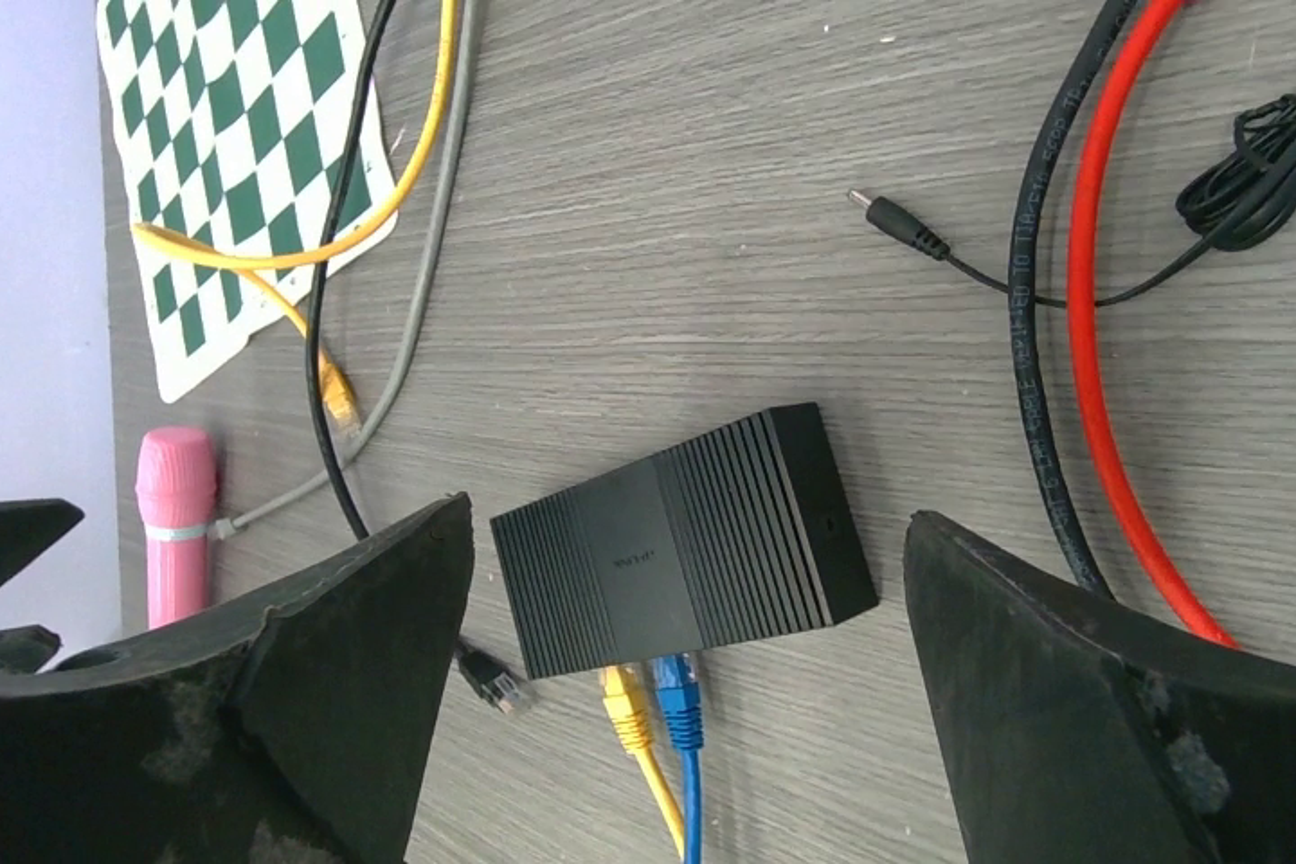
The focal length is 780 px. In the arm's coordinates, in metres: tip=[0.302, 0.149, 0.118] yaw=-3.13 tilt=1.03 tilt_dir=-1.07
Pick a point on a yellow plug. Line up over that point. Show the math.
Yellow plug: at (625, 697)
Where the gripper would land: (905, 485)
Gap right in the image: about -0.100 m
Gap up in the image: about -0.082 m
Image right, in the arm's axes = (cos(yaw), sin(yaw)) = (cos(-3.13), sin(-3.13)) = (-1.000, -0.012)
Image up, in the arm's axes = (-sin(yaw), cos(yaw)) = (0.012, -1.000)
Move = gap right * image right + gap up * image up = -0.100 * (-1.000, -0.012) + (-0.082) * (0.012, -1.000) = (0.099, 0.083) m
Goal = tip + move = (0.302, 0.149) + (0.099, 0.083) = (0.401, 0.232) m
Length of the move = sqrt(0.099^2 + 0.083^2) = 0.129 m
Lined up to begin with (within 0.02 m)? 0.129 >= 0.02, so no
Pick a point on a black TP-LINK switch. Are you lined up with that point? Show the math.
Black TP-LINK switch: at (688, 553)
Where the gripper would land: (905, 485)
Gap right in the image: about -0.061 m
Gap up in the image: about -0.023 m
Image right, in the arm's axes = (cos(yaw), sin(yaw)) = (cos(-3.13), sin(-3.13)) = (-1.000, -0.012)
Image up, in the arm's axes = (-sin(yaw), cos(yaw)) = (0.012, -1.000)
Move = gap right * image right + gap up * image up = -0.061 * (-1.000, -0.012) + (-0.023) * (0.012, -1.000) = (0.061, 0.024) m
Goal = tip + move = (0.302, 0.149) + (0.061, 0.024) = (0.363, 0.173) m
Length of the move = sqrt(0.061^2 + 0.024^2) = 0.066 m
Lined up (within 0.02 m)? 0.066 >= 0.02, so no
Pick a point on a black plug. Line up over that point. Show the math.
Black plug: at (890, 216)
Where the gripper would land: (905, 485)
Gap right in the image: about 0.000 m
Gap up in the image: about 0.077 m
Image right, in the arm's axes = (cos(yaw), sin(yaw)) = (cos(-3.13), sin(-3.13)) = (-1.000, -0.012)
Image up, in the arm's axes = (-sin(yaw), cos(yaw)) = (0.012, -1.000)
Move = gap right * image right + gap up * image up = 0.000 * (-1.000, -0.012) + 0.077 * (0.012, -1.000) = (0.001, -0.077) m
Goal = tip + move = (0.302, 0.149) + (0.001, -0.077) = (0.303, 0.072) m
Length of the move = sqrt(0.001^2 + (-0.077)^2) = 0.077 m
Lined up to begin with (within 0.02 m)? 0.077 >= 0.02, so no
